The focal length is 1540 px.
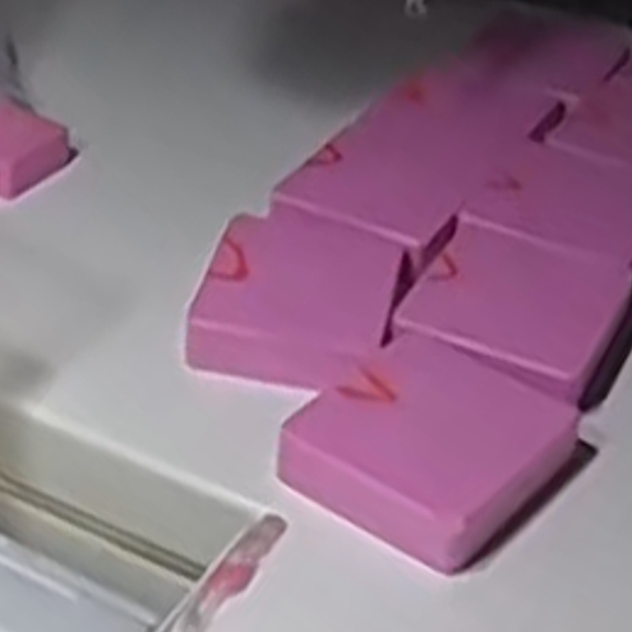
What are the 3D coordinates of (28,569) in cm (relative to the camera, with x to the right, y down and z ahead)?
(-8.6, 7.6, 46.1)

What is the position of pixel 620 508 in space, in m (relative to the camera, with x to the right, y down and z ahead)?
(0.147, 0.092, 0.775)

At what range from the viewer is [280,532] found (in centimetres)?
48.5

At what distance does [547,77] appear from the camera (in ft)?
2.42

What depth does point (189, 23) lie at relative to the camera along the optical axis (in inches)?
31.73

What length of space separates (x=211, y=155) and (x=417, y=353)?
0.26 m

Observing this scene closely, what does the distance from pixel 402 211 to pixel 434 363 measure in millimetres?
102

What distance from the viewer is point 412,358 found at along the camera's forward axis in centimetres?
53.4

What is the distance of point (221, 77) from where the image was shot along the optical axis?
0.79m

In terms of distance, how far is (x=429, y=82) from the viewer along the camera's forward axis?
720mm

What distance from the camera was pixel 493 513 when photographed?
480 mm

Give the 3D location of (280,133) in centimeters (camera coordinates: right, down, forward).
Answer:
(-1.7, -9.0, 76.1)

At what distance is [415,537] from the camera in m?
0.48

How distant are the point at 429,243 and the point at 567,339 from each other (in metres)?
0.08

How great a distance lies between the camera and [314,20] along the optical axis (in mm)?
802
